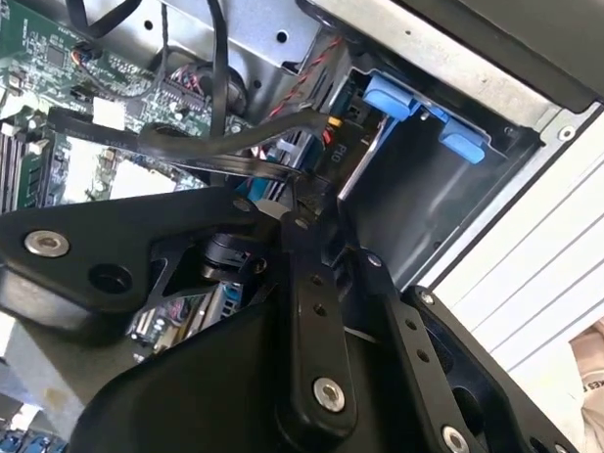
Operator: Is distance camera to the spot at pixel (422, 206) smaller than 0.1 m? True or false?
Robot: false
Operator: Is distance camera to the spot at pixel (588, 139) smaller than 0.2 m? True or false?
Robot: false
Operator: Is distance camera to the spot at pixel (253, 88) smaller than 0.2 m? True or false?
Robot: false
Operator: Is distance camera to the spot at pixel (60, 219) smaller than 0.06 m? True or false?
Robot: false
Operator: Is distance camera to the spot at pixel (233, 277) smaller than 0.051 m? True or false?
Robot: false
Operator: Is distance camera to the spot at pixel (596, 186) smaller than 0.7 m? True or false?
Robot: true
